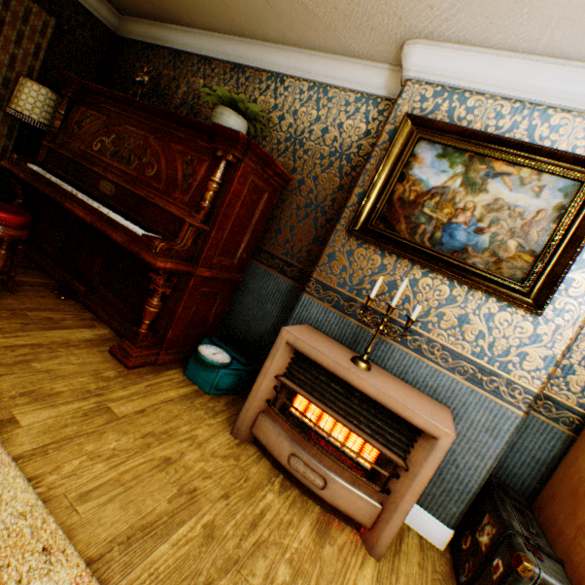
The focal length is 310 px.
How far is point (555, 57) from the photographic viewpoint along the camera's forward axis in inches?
77.0

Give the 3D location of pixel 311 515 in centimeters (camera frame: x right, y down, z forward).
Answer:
(12, 138, 195)

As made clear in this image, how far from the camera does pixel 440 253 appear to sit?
7.37 ft

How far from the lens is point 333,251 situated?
2.60 metres

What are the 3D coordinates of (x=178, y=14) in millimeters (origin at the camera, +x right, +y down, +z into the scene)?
(-1294, -3149, 3458)

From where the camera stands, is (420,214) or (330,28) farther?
(330,28)

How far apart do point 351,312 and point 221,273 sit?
4.05 feet

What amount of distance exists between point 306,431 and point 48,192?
310 centimetres

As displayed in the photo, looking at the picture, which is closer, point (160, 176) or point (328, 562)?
point (328, 562)

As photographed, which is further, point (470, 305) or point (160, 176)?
point (160, 176)

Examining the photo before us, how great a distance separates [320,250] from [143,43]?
12.8 ft

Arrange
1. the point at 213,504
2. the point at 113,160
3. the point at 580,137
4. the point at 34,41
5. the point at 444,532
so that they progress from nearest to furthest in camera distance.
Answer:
the point at 213,504 → the point at 580,137 → the point at 444,532 → the point at 113,160 → the point at 34,41

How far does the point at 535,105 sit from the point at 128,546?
3393 millimetres

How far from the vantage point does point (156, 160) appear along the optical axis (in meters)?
2.77

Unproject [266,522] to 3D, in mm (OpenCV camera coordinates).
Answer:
(-146, 1287, 1757)

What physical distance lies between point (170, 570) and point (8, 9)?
537 centimetres

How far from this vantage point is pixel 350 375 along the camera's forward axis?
1973mm

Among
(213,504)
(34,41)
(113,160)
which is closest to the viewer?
(213,504)

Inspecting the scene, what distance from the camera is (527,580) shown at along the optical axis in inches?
60.5

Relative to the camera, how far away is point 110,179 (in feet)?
9.44

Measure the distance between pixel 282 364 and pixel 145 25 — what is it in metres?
4.75

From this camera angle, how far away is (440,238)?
7.45 feet

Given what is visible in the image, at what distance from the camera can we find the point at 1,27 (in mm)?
3332
